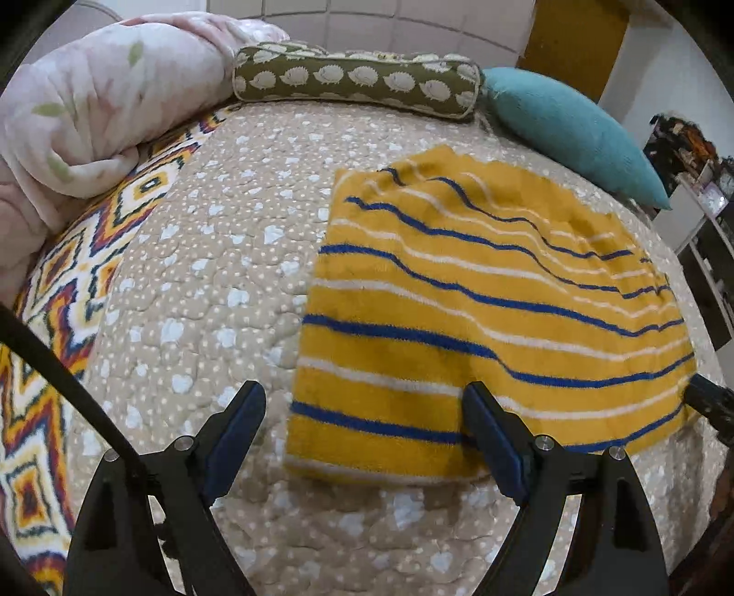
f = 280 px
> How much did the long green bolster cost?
Can't tell from the photo.
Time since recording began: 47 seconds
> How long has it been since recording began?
It has been 47 seconds since recording began.
> Estimate how far from the lens the teal cushion at (x=569, y=128) is.
28.8 cm
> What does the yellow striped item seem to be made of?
It seems to be made of soft fabric, like terry cloth.
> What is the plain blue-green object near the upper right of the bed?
It is a cushion.
> Is the beige dotted bedspread at (x=206, y=284) less than 30 cm out from the lens? Reply YES or NO.
YES
